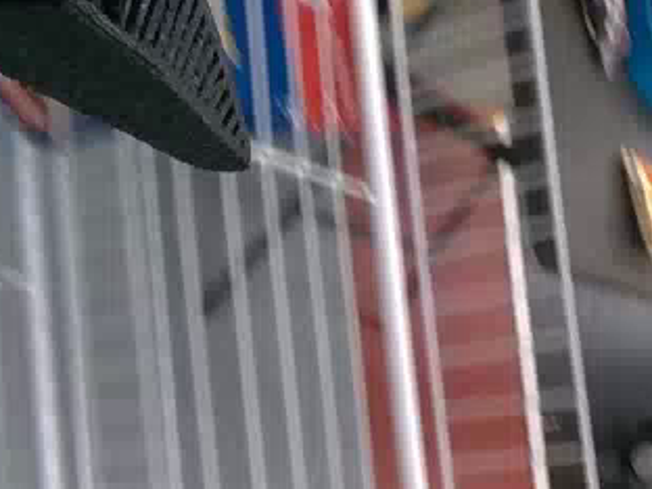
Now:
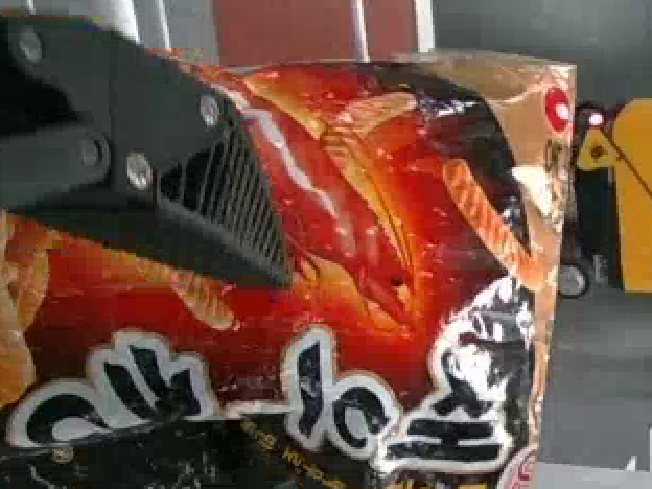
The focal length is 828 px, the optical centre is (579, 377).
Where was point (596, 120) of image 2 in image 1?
out of view
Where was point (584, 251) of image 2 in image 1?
out of view
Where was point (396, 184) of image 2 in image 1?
out of view
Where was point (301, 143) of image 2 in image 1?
out of view
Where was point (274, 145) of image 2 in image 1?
out of view
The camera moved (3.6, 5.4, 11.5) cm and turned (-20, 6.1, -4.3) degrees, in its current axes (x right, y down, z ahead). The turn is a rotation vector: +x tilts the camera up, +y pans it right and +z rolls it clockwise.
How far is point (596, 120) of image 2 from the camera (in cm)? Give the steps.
Same point in image 1: out of view, so can't triangulate
Depth by eye ≈ 318.0 cm
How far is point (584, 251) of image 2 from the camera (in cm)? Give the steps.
Same point in image 1: out of view, so can't triangulate
Depth by eye ≈ 338.3 cm
